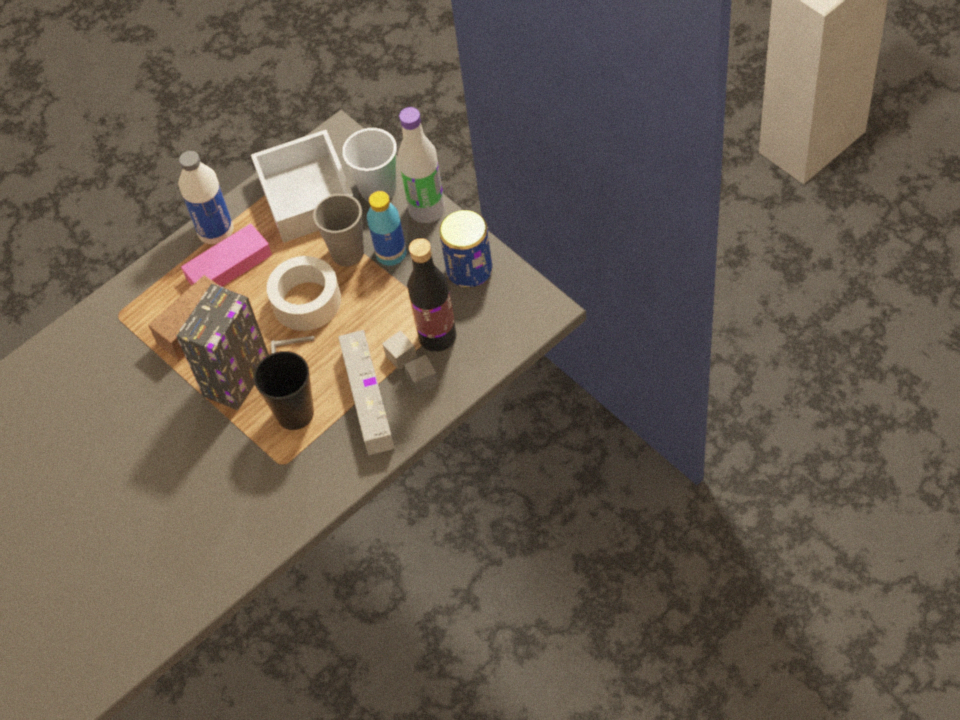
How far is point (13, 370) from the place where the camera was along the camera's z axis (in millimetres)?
2594

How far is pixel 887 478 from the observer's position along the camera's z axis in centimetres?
339.1

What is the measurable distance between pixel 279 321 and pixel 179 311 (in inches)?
6.12

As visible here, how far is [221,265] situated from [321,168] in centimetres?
25.6

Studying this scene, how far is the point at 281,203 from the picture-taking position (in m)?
2.719

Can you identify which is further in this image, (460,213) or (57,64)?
(57,64)

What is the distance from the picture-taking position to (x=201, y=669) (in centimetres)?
329.8

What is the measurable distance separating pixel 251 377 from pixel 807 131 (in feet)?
5.411

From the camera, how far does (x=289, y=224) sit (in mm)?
2648

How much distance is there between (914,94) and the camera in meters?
3.922

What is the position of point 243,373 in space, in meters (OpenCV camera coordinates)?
(-0.355, 0.020, 2.487)

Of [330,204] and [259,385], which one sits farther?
[330,204]

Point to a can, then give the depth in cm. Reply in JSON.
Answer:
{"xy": [466, 248], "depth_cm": 251.2}

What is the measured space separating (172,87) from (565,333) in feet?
6.321

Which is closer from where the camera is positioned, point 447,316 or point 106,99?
point 447,316

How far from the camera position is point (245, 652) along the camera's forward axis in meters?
3.309

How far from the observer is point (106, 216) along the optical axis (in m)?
3.937

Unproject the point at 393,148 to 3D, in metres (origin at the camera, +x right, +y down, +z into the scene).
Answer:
(-0.139, -0.339, 2.653)

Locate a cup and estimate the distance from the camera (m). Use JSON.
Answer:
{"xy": [341, 228], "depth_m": 2.644}
